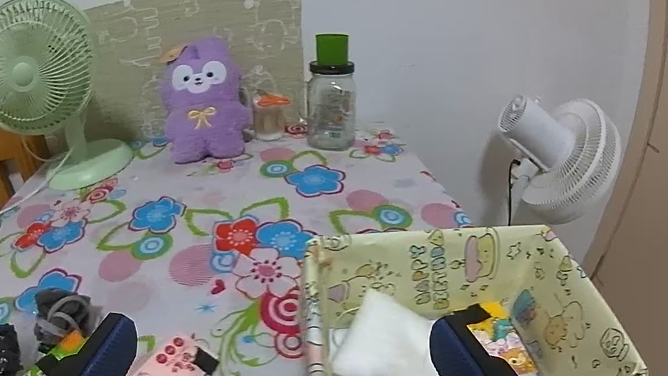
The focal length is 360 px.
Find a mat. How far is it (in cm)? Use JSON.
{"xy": [227, 12], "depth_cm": 58.1}
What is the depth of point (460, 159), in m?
0.78
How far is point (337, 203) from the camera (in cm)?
45.7
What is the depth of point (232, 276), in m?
0.35
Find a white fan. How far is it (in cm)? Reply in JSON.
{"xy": [563, 160], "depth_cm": 56.8}
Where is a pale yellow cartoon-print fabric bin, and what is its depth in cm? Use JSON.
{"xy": [580, 295], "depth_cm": 18.1}
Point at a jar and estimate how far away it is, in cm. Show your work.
Pixel: (330, 107)
Edges: (307, 106), (355, 106)
Apparent span = 355 − 307 = 48 px
Actual span ≈ 7.7 cm
Distance from the camera = focal length × actual span / apparent span = 360 × 7.7 / 48 = 57.8 cm
